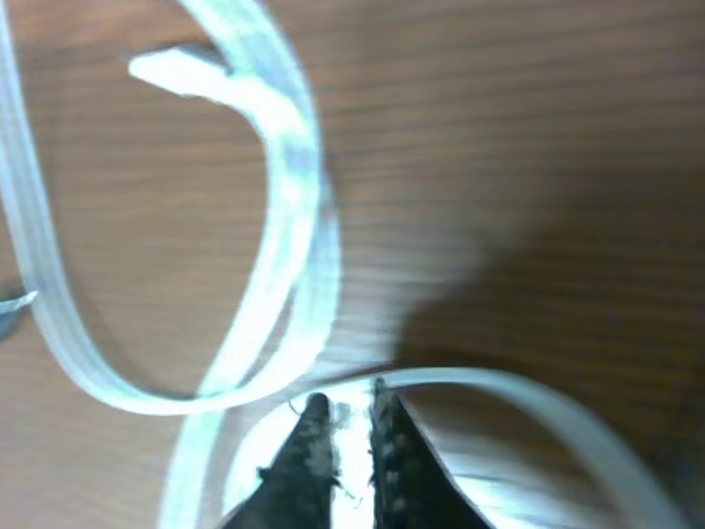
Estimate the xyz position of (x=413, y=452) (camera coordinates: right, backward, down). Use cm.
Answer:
(0.9, -7.4, 2.7)

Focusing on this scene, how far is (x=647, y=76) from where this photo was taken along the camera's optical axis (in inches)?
3.76

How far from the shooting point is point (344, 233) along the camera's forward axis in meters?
0.12

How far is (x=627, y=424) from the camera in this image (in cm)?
9.8

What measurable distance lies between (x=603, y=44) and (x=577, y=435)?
76mm

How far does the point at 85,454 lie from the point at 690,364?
0.16 metres

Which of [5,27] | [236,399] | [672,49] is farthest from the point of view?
[5,27]

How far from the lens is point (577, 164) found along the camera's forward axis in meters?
0.10

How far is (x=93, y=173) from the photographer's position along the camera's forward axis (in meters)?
0.14

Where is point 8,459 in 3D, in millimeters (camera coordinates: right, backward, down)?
(-111, -160, 63)

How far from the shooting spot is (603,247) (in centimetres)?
9.9

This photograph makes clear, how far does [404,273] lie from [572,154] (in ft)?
0.14

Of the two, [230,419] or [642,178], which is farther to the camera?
[230,419]

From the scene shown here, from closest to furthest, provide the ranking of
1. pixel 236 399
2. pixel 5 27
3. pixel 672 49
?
pixel 672 49, pixel 236 399, pixel 5 27

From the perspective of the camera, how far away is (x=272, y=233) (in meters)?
0.12

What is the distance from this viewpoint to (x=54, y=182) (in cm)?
14.9

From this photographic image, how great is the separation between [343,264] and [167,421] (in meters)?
0.07

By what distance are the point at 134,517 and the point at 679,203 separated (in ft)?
0.51

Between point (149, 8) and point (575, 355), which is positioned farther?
point (149, 8)

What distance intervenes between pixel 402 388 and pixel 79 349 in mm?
98

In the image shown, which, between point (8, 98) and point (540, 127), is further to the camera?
point (8, 98)

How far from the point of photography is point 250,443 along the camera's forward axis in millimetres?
128

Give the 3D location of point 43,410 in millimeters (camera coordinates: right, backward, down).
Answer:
(-95, -154, 45)
